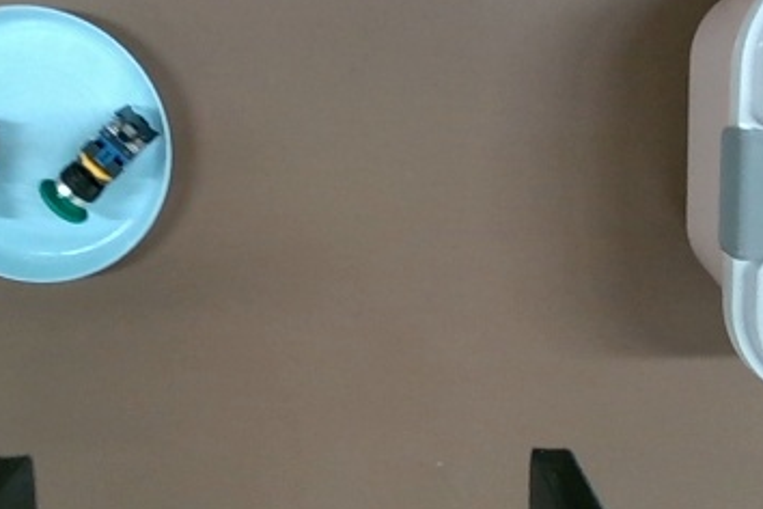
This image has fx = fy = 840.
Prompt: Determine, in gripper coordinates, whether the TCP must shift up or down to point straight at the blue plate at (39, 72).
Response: up

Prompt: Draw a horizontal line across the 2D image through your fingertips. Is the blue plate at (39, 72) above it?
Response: yes

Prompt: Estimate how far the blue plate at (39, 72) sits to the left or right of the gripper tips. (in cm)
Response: left 19.0cm

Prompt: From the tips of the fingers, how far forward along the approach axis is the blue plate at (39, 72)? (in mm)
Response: approximately 396mm

